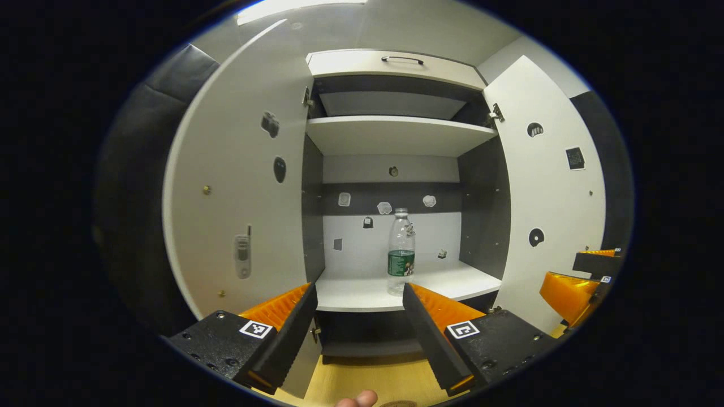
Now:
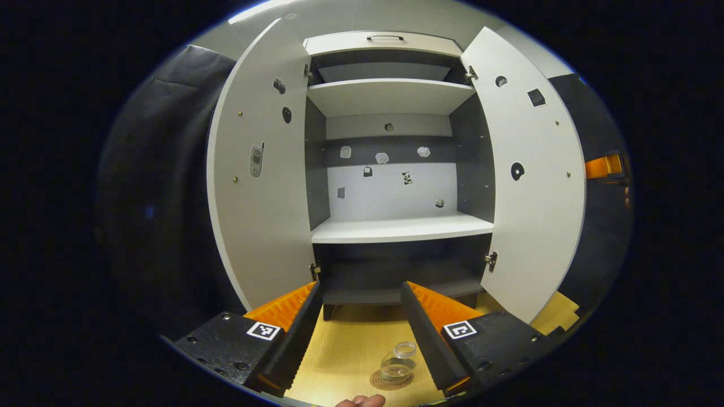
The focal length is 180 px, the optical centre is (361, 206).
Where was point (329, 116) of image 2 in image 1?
[327, 153]
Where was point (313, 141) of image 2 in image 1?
[308, 184]
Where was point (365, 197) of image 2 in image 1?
[363, 250]
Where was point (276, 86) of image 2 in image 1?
[265, 125]
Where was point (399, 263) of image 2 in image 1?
[398, 317]
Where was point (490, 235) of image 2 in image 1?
[495, 293]
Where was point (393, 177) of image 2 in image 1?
[395, 228]
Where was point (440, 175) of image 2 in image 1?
[445, 226]
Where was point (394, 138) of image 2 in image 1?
[399, 184]
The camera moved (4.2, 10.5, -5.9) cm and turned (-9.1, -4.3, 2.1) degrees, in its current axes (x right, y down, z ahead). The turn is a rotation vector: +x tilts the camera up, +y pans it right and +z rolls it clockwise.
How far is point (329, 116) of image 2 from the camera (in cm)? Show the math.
Match in image 1: (327, 153)
Lens distortion: too large to triangulate
Estimated depth ≈ 59.8 cm
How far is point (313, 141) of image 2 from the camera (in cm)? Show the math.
Match in image 1: (308, 184)
Lens distortion: too large to triangulate
Estimated depth ≈ 48.5 cm
